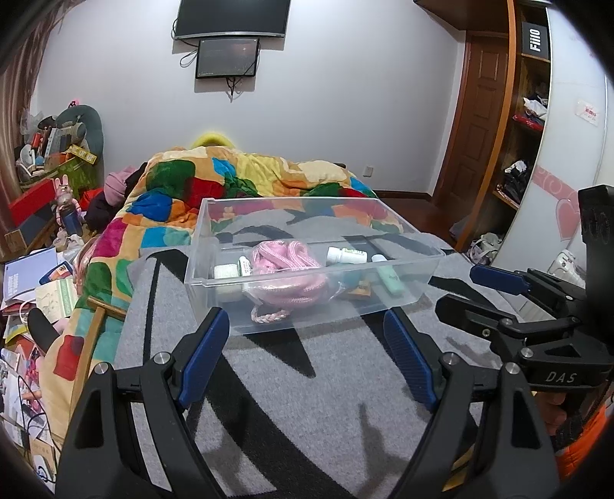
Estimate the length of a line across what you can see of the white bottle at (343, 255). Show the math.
Actual span ≈ 5.0 cm
Endpoints: (327, 255), (367, 255)
Apparent span = 367 - 327 = 40 px
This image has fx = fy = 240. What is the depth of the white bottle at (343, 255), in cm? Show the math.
Distance from the camera = focal length * actual span / apparent span = 240 * 5.0 / 40 = 30.0 cm
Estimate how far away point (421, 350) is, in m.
0.07
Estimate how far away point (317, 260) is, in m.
0.32
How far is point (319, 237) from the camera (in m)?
0.36
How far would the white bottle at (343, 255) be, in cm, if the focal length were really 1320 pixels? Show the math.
Distance from the camera = focal length * actual span / apparent span = 1320 * 5.0 / 40 = 165.0 cm
